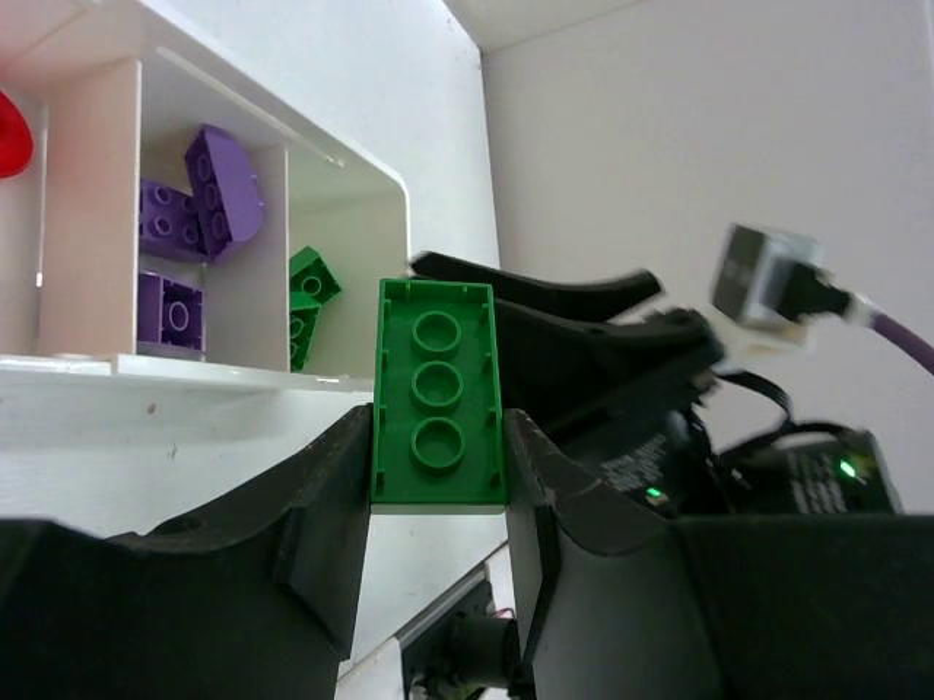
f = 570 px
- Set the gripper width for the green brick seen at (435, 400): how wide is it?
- 32 mm
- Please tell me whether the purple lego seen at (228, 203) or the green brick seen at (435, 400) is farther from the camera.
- the purple lego
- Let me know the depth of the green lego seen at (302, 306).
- 335 mm
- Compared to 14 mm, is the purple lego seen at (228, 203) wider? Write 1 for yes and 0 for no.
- 1
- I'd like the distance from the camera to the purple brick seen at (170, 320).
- 252 mm
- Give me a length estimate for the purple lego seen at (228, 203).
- 59 mm
